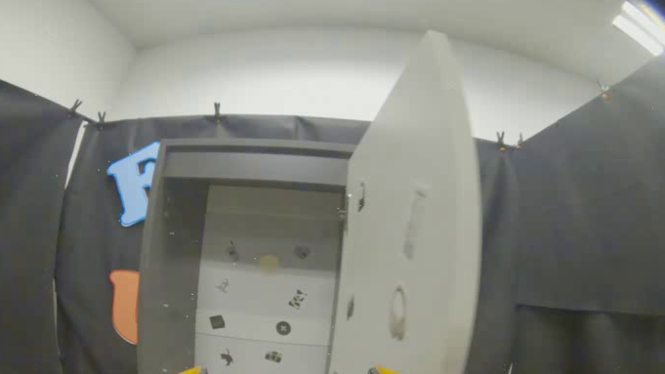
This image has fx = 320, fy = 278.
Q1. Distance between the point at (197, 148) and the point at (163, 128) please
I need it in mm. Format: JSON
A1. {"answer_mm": 729}

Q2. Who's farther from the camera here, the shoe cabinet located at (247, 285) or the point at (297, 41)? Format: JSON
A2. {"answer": "point at (297, 41)"}

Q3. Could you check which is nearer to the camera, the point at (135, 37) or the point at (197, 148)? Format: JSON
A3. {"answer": "point at (197, 148)"}

